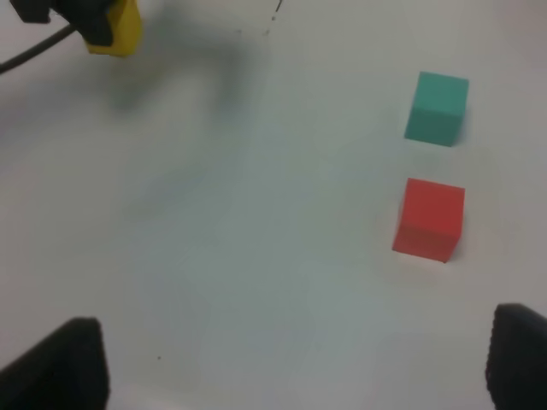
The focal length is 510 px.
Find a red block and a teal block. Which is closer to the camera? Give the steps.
Red block: pixel (429, 219), depth ≈ 34.9 cm
Teal block: pixel (436, 108), depth ≈ 40.7 cm
Comparison: 34.9 < 40.7
Closer to the camera: red block
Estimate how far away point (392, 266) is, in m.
0.366
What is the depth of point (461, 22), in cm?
52.1
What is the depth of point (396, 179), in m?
0.411
